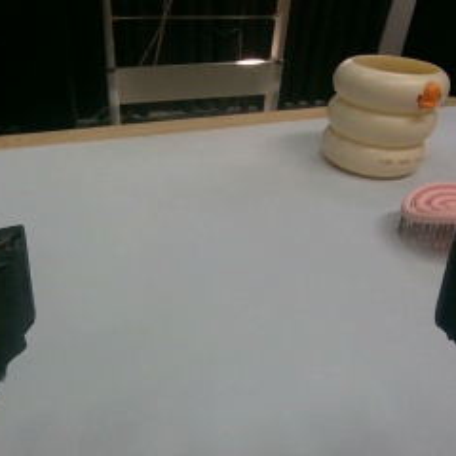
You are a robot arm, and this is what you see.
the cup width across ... 0.10 metres
